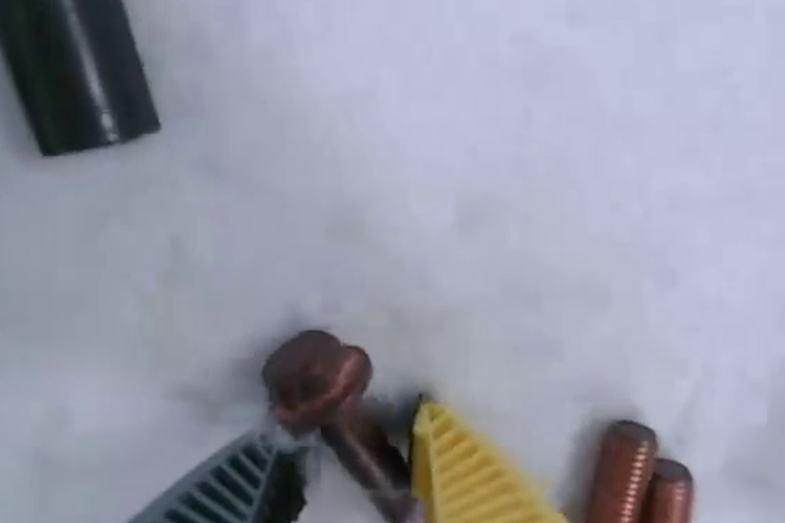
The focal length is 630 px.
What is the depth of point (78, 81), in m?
0.09
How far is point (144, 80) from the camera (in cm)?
9.4
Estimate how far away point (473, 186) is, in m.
0.12
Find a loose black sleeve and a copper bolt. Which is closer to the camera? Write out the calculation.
Loose black sleeve: pixel (71, 62), depth ≈ 8.9 cm
Copper bolt: pixel (322, 382), depth ≈ 11.1 cm
Depths: 8.9 < 11.1
Closer to the camera: loose black sleeve
